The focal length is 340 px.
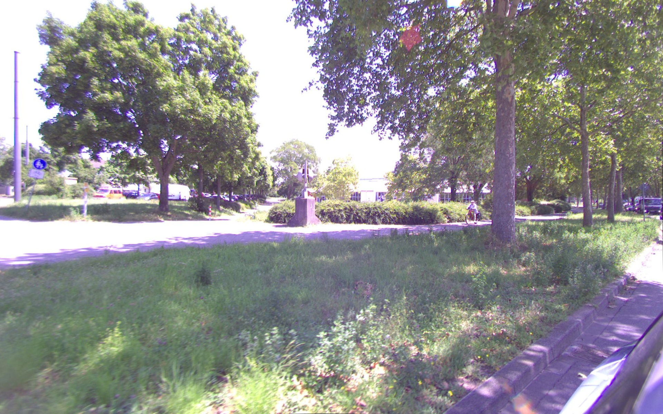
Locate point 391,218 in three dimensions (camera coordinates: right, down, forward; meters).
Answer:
(3.76, 0.85, 20.11)

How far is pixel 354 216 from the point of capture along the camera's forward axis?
65.1 ft

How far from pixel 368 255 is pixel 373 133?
667 cm

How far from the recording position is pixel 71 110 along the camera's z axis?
18.9 metres

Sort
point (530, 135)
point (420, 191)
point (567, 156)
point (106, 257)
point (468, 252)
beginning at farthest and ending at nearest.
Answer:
point (420, 191)
point (567, 156)
point (530, 135)
point (468, 252)
point (106, 257)

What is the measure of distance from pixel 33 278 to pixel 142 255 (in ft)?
8.49

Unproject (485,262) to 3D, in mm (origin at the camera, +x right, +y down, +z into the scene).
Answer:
(3307, 1183, 7158)

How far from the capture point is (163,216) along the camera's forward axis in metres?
20.6

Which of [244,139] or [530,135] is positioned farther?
[244,139]

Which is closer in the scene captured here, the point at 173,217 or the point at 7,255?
the point at 7,255

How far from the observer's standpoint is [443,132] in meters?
16.9

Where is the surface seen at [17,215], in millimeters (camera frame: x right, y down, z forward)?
(-15601, 615, 17280)

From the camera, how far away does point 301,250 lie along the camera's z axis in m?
9.51

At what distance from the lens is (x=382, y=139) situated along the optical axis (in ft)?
48.3

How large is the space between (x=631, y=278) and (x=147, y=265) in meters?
9.43

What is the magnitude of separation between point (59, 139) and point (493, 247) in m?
20.7

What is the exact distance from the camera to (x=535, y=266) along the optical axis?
6942 millimetres

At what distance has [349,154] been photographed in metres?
59.1

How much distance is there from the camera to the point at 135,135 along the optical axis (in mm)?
21918

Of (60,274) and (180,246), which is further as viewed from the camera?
(180,246)

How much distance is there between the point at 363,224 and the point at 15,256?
14.3 m

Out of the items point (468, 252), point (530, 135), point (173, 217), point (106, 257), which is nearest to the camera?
point (106, 257)

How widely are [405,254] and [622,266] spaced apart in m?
4.47
